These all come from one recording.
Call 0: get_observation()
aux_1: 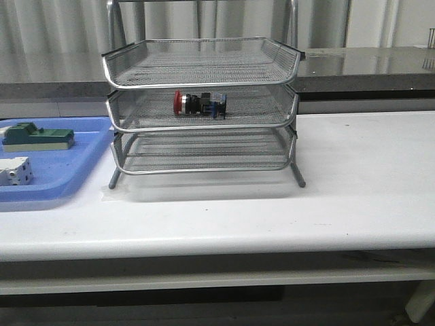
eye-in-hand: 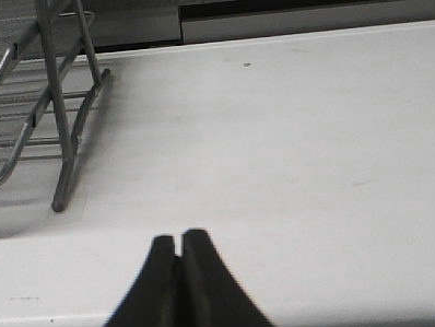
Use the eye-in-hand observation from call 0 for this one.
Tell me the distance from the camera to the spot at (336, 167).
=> about 46.2 centimeters
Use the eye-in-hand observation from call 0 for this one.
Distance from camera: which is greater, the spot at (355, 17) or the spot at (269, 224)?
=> the spot at (355, 17)
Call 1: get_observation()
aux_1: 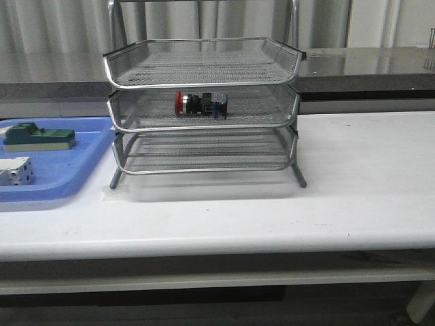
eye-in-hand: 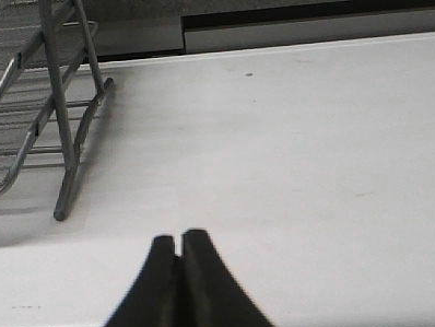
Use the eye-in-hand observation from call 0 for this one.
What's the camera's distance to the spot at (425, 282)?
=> about 35.2 centimeters
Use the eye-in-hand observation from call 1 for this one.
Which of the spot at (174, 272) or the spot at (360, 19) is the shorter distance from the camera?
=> the spot at (174, 272)
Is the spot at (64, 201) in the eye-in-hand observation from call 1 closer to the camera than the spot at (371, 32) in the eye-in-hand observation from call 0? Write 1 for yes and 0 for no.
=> 1
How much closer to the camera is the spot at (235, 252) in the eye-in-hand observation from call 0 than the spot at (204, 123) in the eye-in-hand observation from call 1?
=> 18.1 centimeters
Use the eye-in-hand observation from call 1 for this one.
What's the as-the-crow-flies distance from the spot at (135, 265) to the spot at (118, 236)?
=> about 3.7 centimeters
